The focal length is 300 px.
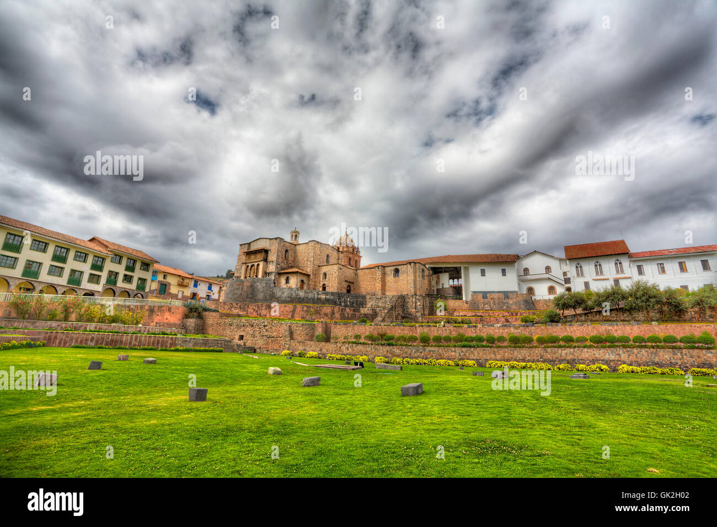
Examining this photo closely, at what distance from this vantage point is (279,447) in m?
4.98

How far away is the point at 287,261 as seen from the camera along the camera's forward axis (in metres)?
54.8

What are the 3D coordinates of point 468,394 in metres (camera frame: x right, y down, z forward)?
(3.56, 4.25, 9.79)

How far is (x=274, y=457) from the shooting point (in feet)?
15.0

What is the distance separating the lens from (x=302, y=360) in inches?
858

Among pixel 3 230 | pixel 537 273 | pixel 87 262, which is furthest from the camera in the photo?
pixel 537 273

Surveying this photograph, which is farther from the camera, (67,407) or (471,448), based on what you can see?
(67,407)

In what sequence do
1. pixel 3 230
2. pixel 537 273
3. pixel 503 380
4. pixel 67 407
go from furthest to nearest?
pixel 537 273, pixel 3 230, pixel 503 380, pixel 67 407

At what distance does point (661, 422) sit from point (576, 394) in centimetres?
320

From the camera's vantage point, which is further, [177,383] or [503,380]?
[503,380]

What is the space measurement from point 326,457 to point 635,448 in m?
5.06

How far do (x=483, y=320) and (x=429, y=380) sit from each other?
25.7 meters

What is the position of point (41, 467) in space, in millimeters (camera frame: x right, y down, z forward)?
(-4101, 2640, 3912)

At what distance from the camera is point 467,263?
4838 centimetres

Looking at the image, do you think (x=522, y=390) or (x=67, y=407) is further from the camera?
(x=522, y=390)

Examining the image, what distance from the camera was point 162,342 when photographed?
20.5m

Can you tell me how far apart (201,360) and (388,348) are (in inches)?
544

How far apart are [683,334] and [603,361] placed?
635cm

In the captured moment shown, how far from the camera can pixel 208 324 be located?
107 feet

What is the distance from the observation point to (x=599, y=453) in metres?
4.75

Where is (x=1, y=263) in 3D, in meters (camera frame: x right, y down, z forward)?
(-35.25, -0.03, 29.94)

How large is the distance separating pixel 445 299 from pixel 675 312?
25326 mm
